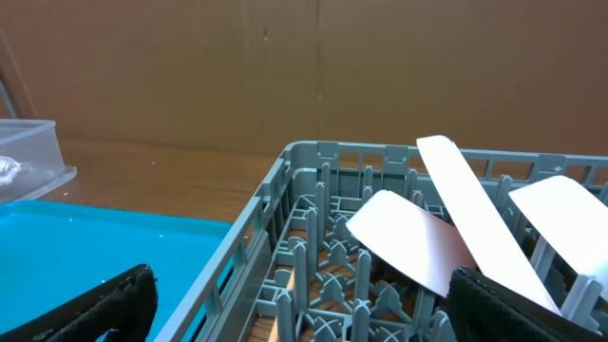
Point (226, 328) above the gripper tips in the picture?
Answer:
No.
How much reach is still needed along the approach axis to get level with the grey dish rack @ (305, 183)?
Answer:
0.337 metres in the pointing direction.
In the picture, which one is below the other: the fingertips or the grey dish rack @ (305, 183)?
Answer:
The fingertips appear below the grey dish rack @ (305, 183) in the picture.
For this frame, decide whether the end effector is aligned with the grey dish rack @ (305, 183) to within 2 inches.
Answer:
no
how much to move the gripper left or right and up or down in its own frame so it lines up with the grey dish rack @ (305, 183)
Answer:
You'd move 0.004 metres right and 0.139 metres down.
